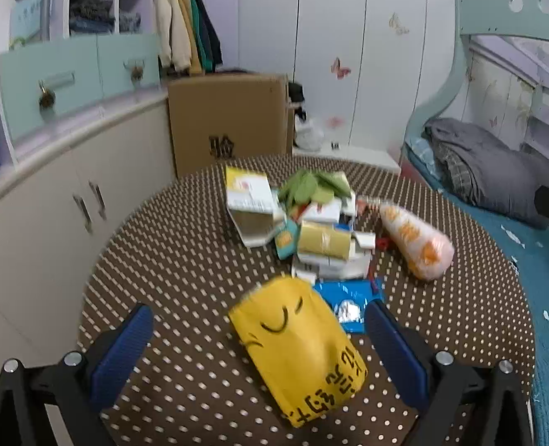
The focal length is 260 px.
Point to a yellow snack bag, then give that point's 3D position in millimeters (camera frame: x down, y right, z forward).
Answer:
(300, 350), at (73, 16, 134)

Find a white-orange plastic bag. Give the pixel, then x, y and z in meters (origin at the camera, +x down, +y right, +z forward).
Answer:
(418, 245), at (0.022, 0.149, 0.235)

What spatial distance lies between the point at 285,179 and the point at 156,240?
0.225m

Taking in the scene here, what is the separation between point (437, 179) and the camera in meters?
1.153

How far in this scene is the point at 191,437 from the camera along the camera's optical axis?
11.6 centimetres

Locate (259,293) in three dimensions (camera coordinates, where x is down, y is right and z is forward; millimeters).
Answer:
(44, -9, 156)

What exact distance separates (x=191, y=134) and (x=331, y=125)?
95.1 cm

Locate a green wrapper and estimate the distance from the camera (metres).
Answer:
[309, 186], 0.301 metres

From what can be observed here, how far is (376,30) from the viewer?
1.112 m

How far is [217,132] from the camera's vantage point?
0.913 meters

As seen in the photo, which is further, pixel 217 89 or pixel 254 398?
pixel 217 89

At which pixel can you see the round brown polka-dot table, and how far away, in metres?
(180, 270), 0.239 metres

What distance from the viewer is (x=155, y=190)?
2.956 feet

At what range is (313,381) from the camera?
0.123 m

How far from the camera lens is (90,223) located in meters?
0.557

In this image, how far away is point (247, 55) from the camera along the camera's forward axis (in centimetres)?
129.6

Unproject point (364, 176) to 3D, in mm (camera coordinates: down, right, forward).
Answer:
(-85, 165, 442)

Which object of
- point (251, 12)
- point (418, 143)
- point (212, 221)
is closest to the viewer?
point (212, 221)

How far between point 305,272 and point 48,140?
28.41 inches

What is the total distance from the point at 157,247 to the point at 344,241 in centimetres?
19.7

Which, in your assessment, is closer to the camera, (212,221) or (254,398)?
(254,398)

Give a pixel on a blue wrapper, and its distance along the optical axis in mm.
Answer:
(351, 301), 208 mm
